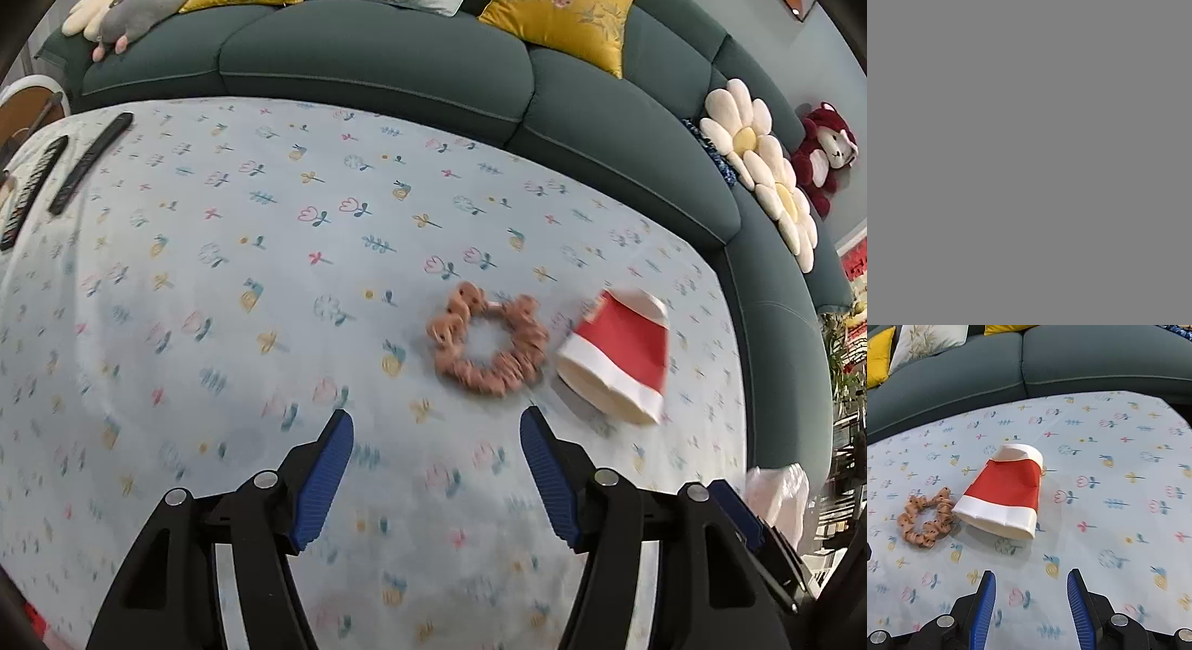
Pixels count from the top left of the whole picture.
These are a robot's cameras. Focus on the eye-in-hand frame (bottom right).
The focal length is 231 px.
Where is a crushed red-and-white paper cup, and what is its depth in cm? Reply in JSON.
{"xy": [1007, 497], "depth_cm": 20.6}
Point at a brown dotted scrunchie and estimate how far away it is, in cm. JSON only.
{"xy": [927, 518], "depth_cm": 25.4}
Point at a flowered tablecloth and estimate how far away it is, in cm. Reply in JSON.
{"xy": [1141, 531], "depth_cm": 19.8}
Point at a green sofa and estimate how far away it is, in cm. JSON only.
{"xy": [1104, 356], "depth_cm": 54.0}
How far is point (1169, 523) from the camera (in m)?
0.196
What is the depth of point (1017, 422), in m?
0.308
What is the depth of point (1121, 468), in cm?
23.7
